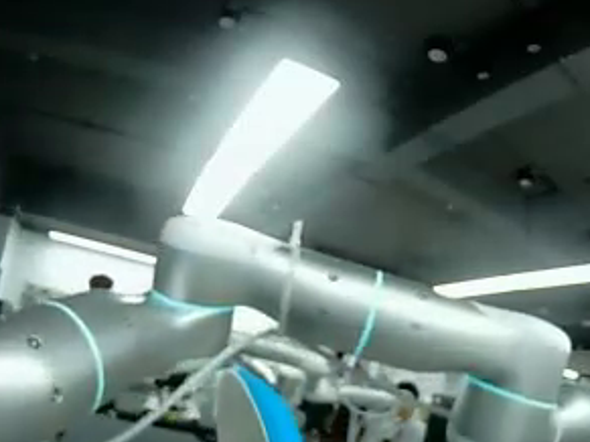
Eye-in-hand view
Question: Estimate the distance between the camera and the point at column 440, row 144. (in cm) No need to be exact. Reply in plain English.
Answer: Its depth is about 257 cm.

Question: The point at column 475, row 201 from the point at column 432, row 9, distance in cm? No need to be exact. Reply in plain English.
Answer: Around 187 cm, point to point.

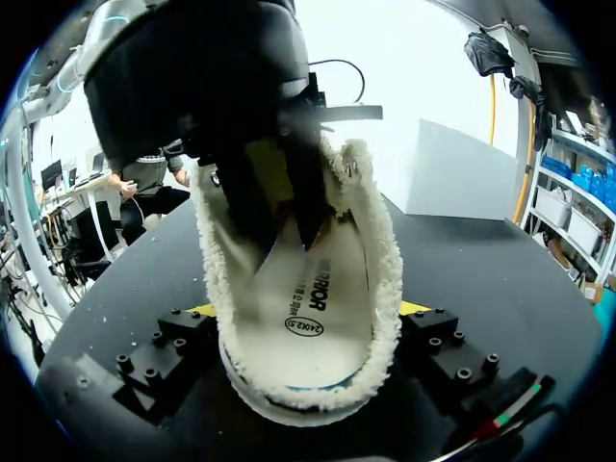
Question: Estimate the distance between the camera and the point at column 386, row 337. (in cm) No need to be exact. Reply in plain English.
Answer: Its depth is about 7 cm.

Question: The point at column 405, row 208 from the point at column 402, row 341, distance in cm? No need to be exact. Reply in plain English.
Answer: Around 24 cm, point to point.

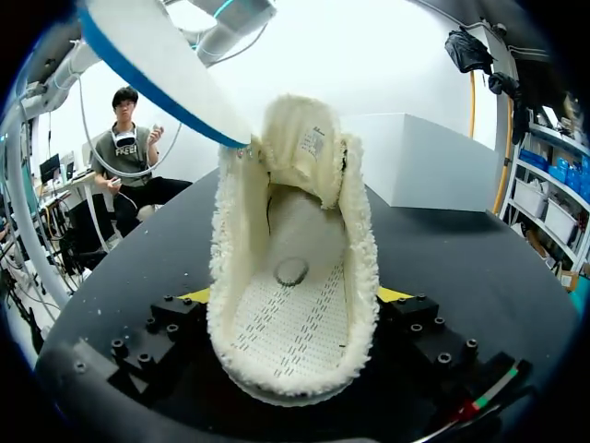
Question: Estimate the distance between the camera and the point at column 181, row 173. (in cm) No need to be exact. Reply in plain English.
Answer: Its depth is about 149 cm.

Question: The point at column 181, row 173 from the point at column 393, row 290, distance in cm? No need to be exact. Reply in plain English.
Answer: Around 183 cm, point to point.

